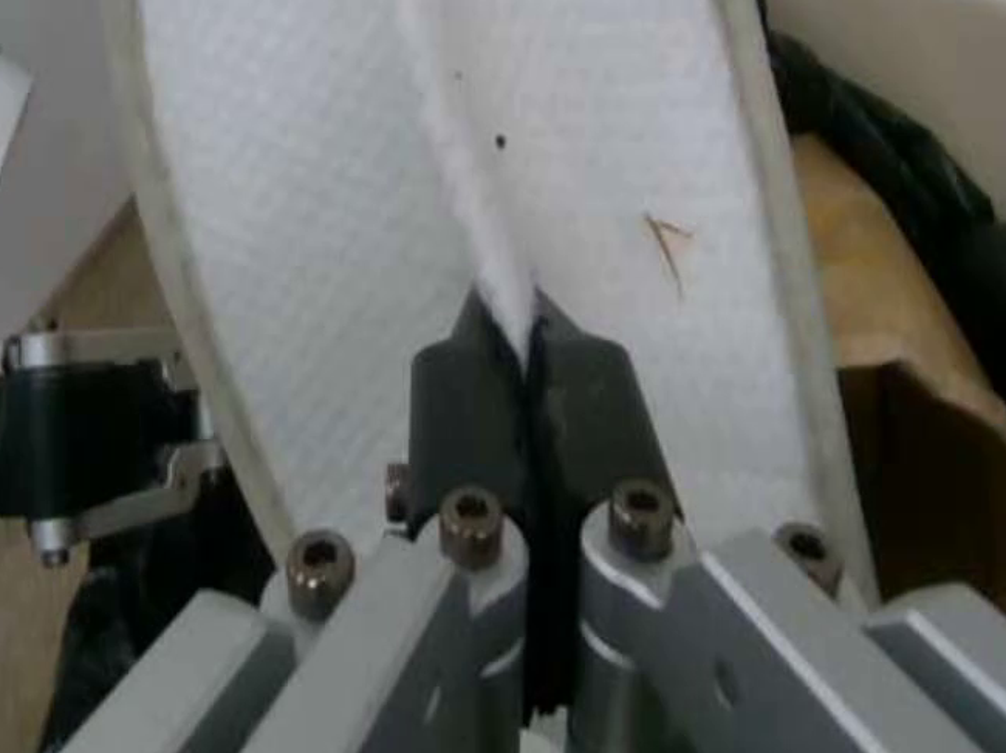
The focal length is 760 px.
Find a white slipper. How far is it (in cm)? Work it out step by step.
Position in the image: (434, 36)
Opposite edges: (151, 251), (782, 131)
Apparent size = sqrt((782 - 151)^2 + (251 - 131)^2) = 642 px
Physical size: about 12.0 cm
Depth = focal length * physical size / apparent size = 760 * 12.0 / 642 = 14.2 cm
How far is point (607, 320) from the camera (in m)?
0.142
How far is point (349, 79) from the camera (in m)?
0.138
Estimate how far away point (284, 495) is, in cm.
14.9
